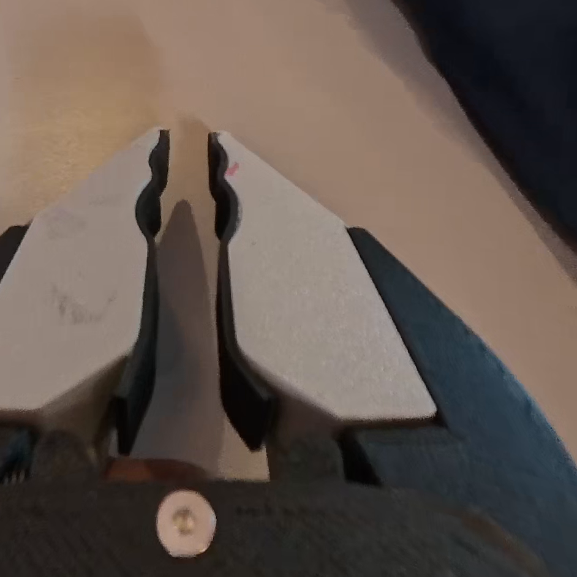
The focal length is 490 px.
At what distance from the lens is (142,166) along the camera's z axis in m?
0.104

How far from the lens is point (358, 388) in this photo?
7.5cm

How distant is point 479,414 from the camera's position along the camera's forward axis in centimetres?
7.5

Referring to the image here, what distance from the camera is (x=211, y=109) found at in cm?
17.7

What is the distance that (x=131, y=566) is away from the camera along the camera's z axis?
0.052 metres

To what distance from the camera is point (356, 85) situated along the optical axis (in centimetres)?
21.7

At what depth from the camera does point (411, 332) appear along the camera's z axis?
8.3cm
